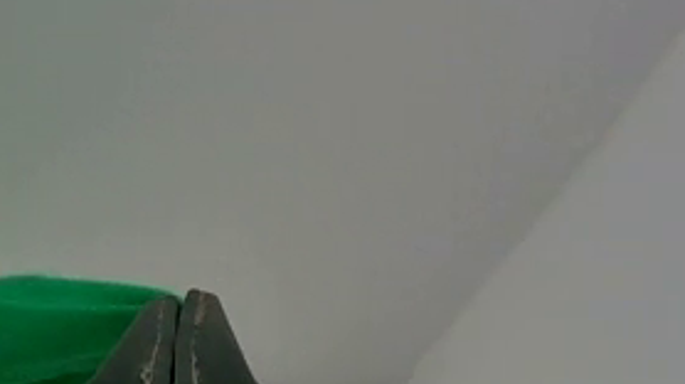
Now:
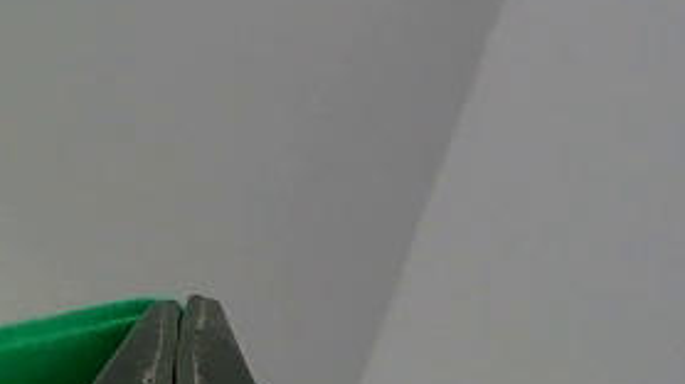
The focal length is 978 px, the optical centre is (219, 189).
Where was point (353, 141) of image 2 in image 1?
out of view
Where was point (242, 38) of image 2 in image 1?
out of view
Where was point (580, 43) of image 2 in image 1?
out of view
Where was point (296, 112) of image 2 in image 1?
out of view
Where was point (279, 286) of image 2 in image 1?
[416, 130]
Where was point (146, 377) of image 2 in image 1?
on the gripper
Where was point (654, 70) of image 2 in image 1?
out of view
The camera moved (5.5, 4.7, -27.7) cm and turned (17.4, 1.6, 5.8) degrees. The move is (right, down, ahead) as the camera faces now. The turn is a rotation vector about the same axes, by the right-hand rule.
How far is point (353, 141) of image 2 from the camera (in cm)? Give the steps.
Same point in image 1: out of view, so can't triangulate
Depth ≈ 80.3 cm
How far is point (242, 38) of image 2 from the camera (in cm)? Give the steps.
Same point in image 1: out of view, so can't triangulate
Depth ≈ 74.0 cm
